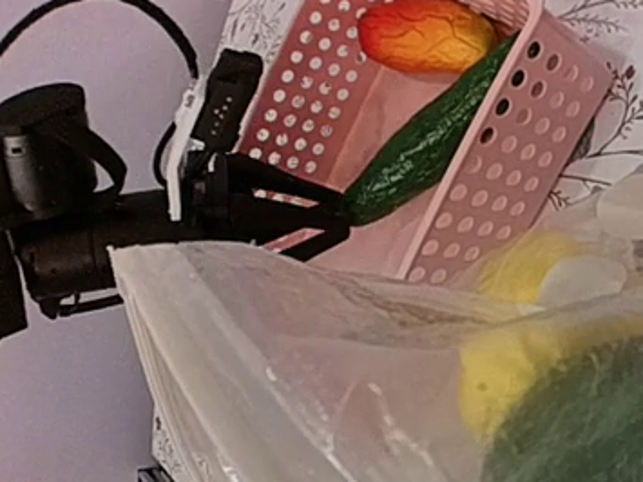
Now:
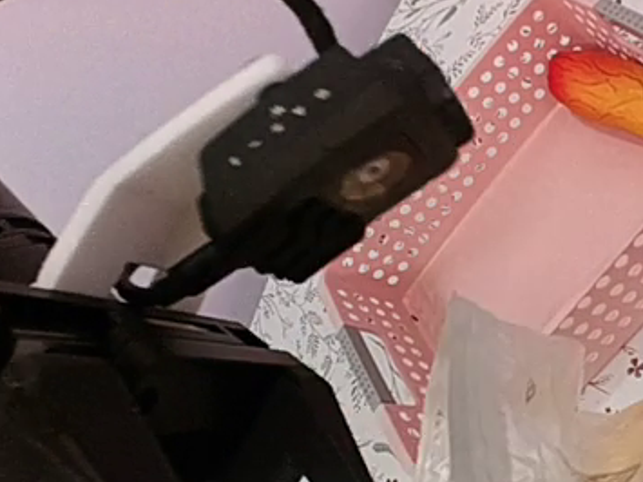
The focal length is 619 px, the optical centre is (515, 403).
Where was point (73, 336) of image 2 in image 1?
moved
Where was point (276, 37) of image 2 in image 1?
[122, 48]
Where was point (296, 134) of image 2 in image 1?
moved
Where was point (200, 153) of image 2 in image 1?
moved
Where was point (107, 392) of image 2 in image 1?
moved
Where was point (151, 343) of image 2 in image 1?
moved
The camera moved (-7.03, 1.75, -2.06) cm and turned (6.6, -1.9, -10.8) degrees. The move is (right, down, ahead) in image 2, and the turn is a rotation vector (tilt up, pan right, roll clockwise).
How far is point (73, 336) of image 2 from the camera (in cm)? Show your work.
Same point in image 1: it moved, so can't triangulate
Depth by eye: about 10.2 cm
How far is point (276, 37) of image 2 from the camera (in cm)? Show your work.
Same point in image 1: (122, 48)
Lens distortion: too large to triangulate
Depth by eye: about 61.7 cm
